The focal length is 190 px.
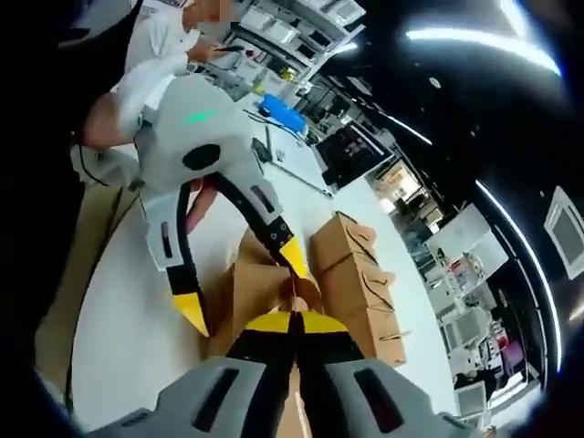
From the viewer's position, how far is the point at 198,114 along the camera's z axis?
0.237 feet

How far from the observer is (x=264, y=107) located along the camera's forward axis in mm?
850

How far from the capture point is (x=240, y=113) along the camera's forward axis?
0.286 ft

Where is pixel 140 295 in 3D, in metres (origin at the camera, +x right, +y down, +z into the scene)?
(-0.155, 0.075, 0.134)

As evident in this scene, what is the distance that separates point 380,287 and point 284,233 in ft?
0.684

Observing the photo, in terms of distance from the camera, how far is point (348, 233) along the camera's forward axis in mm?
333

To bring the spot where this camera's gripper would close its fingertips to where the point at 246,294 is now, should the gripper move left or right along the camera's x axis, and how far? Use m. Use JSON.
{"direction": "left", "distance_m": 0.049}

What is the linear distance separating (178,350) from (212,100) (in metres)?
0.205

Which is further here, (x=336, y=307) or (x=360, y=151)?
(x=360, y=151)

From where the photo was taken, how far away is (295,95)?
1626mm

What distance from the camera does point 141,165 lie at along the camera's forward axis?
8.0 cm

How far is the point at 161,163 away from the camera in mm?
78

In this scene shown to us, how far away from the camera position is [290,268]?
170 millimetres

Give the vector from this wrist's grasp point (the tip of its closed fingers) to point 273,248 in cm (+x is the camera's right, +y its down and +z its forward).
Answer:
(-3.1, -3.1, 3.8)

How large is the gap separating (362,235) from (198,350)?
32.2cm

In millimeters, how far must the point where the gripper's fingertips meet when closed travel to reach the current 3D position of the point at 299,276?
43

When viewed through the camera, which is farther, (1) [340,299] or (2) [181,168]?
(1) [340,299]

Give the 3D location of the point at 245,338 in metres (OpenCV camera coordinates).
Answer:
(-0.022, 0.052, 0.071)

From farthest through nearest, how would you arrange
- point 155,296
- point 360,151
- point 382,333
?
point 360,151 → point 382,333 → point 155,296

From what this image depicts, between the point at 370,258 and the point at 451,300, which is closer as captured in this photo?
the point at 370,258

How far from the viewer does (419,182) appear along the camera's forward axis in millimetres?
4423

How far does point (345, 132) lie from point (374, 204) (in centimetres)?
53.7

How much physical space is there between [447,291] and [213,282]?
3193 millimetres

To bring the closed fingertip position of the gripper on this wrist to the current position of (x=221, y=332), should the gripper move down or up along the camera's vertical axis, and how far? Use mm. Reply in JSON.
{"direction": "down", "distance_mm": 34}

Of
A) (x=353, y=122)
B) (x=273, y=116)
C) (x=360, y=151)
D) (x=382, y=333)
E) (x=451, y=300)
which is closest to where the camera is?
(x=382, y=333)

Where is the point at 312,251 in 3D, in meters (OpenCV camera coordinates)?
(0.032, 0.061, 0.376)

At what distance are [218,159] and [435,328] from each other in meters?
1.007
